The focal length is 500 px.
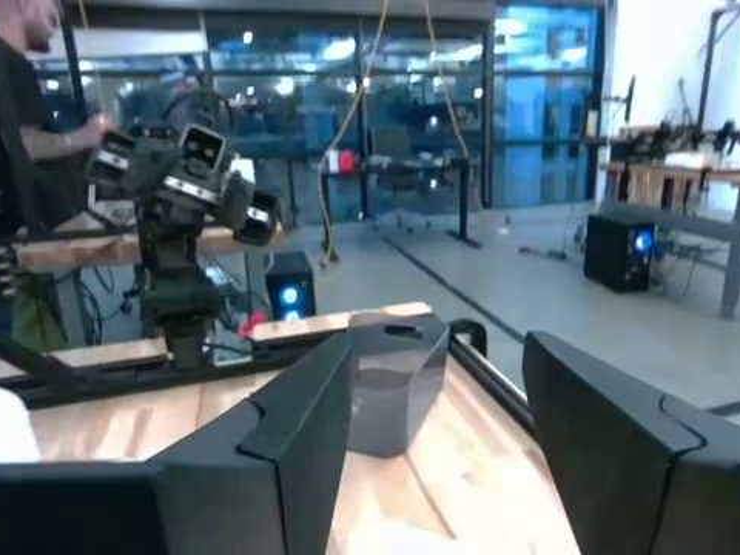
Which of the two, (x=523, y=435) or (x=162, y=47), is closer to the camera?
(x=523, y=435)

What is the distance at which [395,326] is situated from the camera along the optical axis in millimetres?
703

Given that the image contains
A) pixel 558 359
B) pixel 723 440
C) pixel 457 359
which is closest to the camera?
pixel 723 440

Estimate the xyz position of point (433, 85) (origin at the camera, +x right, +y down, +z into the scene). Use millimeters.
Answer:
(653, -1942, 5036)

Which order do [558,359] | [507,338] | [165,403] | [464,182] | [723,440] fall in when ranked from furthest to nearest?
1. [464,182]
2. [507,338]
3. [165,403]
4. [558,359]
5. [723,440]

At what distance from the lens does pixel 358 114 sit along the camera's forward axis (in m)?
5.01

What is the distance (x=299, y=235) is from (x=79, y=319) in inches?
145.28

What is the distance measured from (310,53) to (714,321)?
4.08 meters

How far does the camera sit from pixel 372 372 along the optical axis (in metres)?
0.70

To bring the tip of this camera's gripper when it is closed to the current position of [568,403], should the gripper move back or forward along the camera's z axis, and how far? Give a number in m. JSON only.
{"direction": "back", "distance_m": 0.024}

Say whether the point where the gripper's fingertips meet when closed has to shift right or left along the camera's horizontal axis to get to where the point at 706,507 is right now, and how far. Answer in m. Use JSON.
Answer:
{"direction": "right", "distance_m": 0.020}

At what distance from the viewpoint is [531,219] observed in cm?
558.4

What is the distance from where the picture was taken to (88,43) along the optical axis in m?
4.60

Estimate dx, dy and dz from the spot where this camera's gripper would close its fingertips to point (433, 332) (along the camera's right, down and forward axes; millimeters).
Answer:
(71, 56, 573)

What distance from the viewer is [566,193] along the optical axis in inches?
213.91

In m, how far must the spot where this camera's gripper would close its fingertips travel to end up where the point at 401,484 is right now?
0.41

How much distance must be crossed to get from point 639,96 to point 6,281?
4633mm

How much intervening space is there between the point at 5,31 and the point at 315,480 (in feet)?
6.72

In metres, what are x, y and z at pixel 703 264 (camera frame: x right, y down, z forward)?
(2.325, -0.091, 3.338)

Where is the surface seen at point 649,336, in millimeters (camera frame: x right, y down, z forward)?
(1581, 335, 2734)

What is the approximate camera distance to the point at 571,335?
2.81 metres

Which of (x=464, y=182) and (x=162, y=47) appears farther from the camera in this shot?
(x=464, y=182)

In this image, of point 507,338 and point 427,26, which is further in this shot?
point 427,26

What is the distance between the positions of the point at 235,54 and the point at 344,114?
114.5cm

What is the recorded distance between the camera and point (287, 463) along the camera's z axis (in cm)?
6.2

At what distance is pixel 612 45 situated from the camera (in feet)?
14.16

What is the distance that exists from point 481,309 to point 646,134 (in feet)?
6.82
